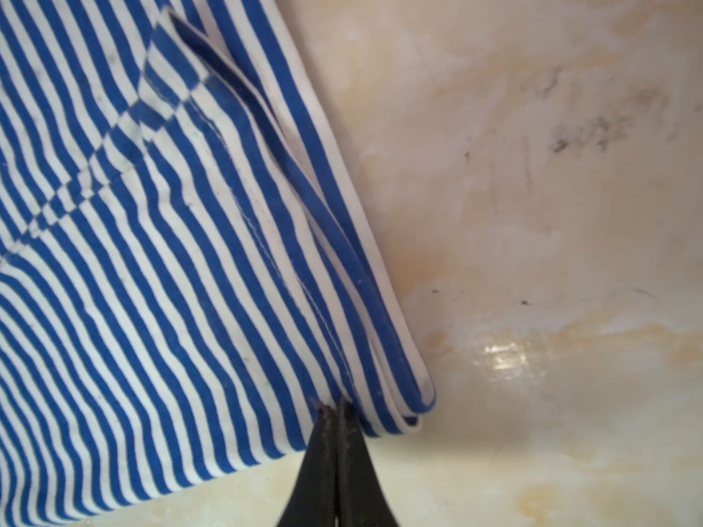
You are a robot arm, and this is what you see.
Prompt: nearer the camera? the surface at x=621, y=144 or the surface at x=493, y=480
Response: the surface at x=621, y=144

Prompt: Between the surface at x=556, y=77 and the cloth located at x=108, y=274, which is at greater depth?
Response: the cloth located at x=108, y=274

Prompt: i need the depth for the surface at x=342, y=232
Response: around 0.086 m

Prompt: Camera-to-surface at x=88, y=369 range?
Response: around 0.110 m

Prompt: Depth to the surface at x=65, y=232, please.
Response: around 0.098 m

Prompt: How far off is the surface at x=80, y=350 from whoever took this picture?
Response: around 0.109 m

